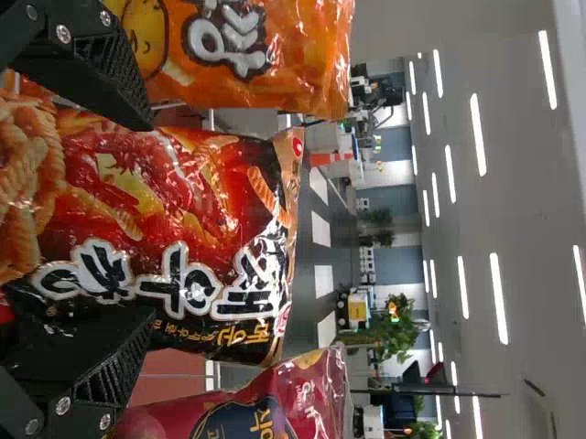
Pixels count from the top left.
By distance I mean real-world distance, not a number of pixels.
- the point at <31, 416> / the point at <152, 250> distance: 119 millimetres
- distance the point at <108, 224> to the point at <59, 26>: 110 millimetres
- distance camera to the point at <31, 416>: 85 millimetres
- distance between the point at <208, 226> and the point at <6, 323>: 108 millimetres
